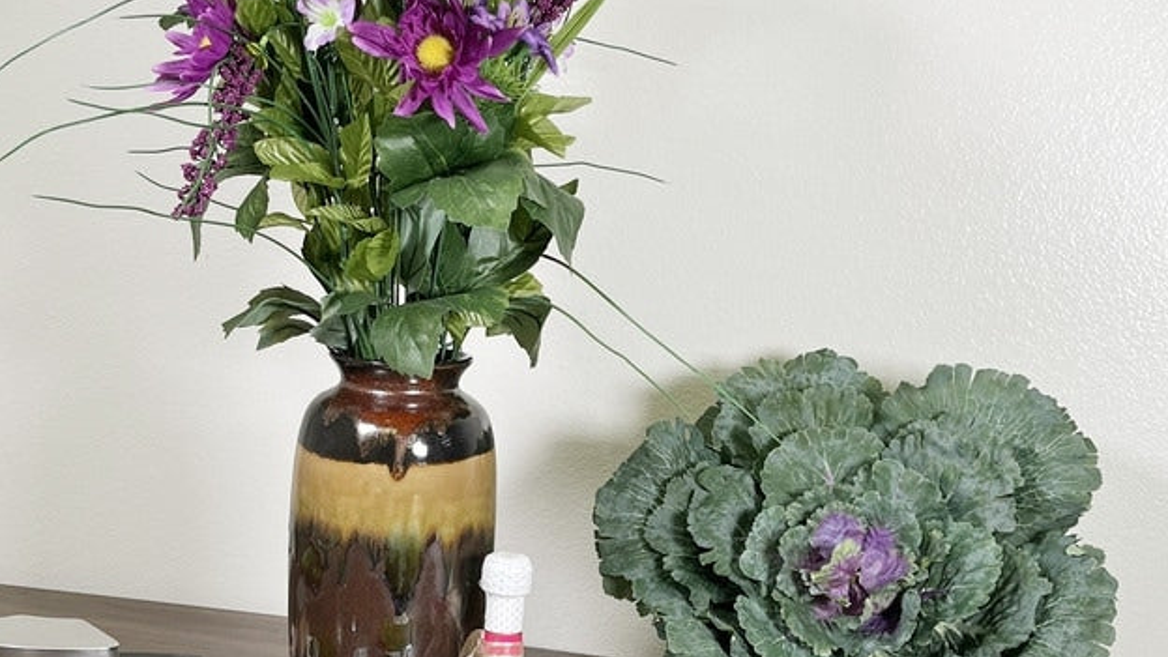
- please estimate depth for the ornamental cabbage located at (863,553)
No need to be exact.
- About 176 centimeters.
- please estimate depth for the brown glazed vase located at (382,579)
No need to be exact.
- About 176 centimeters.
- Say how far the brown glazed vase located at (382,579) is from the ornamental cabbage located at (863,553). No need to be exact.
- About 31 centimeters.
